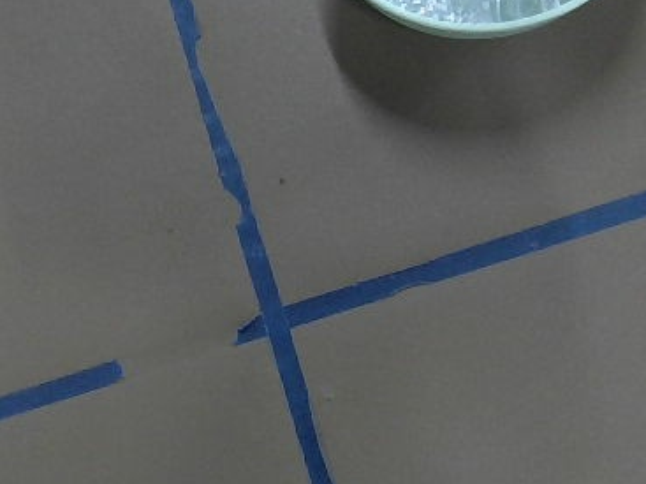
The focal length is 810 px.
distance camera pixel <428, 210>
0.348m
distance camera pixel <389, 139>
0.352m
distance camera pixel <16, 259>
0.366m
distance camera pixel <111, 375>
0.358m
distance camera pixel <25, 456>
0.359m
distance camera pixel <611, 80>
0.344m
